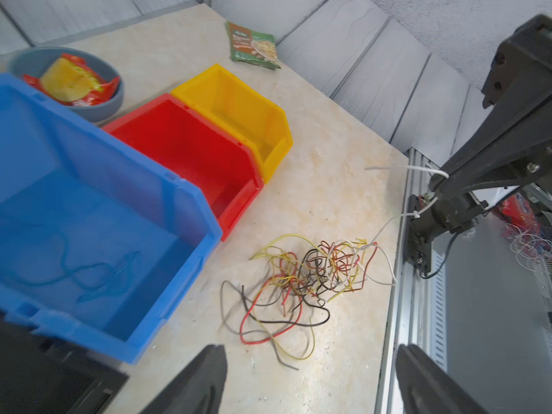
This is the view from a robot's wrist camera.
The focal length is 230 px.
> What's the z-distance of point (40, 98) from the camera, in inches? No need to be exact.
10
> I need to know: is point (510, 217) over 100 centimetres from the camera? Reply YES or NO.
NO
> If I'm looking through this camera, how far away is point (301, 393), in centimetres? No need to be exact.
29
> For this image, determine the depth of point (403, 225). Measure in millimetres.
506
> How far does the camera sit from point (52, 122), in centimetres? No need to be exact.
26
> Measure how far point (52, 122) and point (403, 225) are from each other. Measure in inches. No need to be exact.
23
